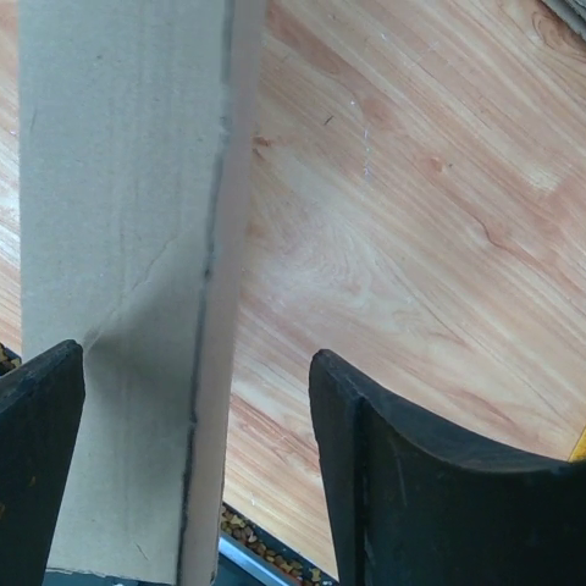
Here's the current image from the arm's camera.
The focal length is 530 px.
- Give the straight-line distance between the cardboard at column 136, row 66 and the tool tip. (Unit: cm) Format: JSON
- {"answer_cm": 7.9}
